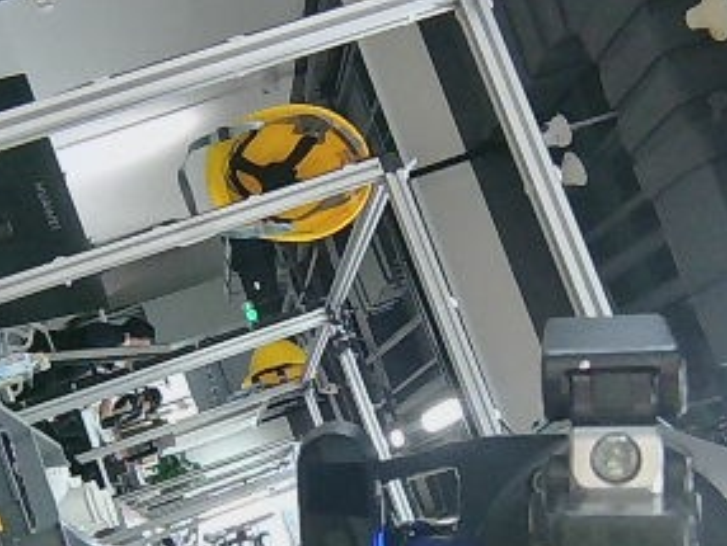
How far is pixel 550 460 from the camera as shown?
0.231 metres

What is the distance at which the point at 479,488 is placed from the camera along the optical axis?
0.321 meters

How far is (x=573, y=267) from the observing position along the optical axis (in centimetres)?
128.3

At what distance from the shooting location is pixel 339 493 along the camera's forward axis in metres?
0.329

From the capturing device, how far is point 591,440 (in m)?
0.218

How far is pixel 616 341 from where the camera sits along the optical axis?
0.790ft
